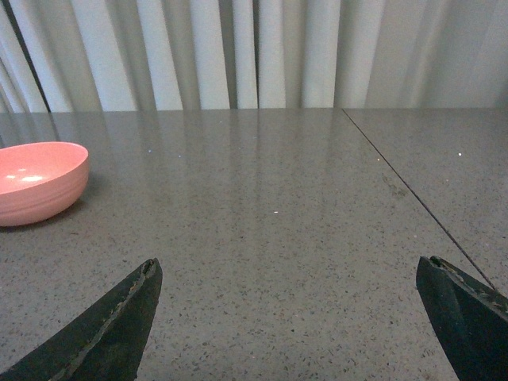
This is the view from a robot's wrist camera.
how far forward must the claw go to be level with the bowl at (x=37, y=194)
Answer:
Estimated 0.178 m.
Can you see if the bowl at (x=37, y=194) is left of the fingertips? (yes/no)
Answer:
Yes.
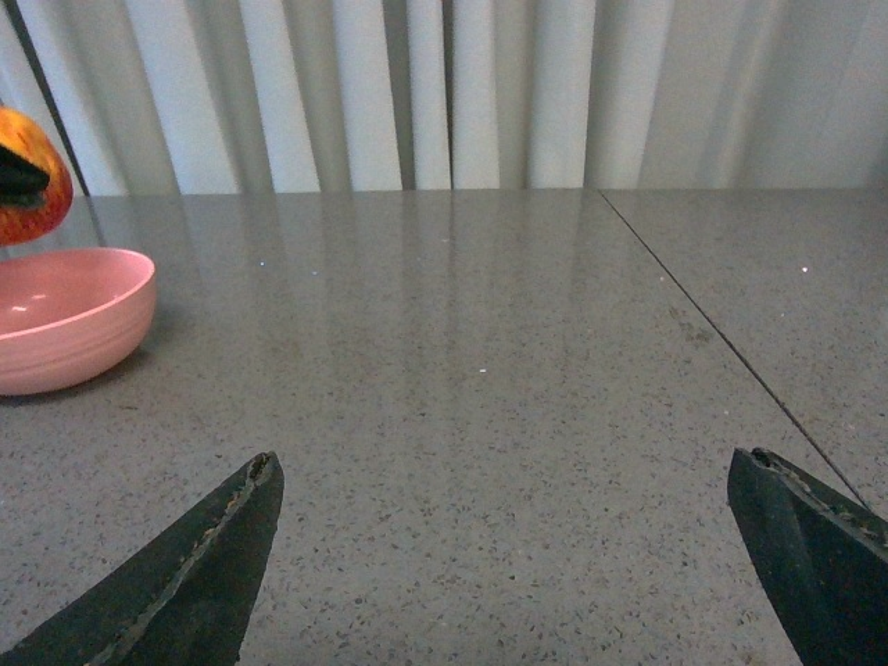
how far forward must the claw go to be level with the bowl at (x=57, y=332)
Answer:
Estimated 0.175 m.
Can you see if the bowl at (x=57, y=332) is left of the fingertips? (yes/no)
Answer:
Yes.
